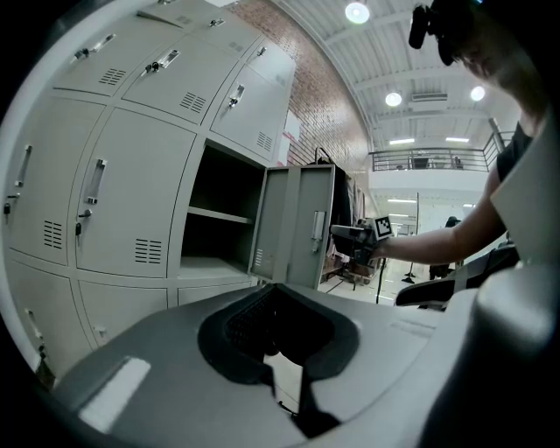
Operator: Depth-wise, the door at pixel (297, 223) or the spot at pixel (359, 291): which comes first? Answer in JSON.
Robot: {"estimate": "door at pixel (297, 223)"}
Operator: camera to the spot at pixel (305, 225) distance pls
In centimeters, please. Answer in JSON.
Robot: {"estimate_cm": 41.3}
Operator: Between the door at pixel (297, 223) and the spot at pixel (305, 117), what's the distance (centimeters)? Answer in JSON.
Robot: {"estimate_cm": 156.2}
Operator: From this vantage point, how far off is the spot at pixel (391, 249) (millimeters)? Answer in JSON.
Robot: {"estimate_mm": 319}
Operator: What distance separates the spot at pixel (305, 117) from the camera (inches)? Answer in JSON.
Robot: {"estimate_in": 51.9}
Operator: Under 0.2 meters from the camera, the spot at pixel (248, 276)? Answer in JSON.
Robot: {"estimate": false}
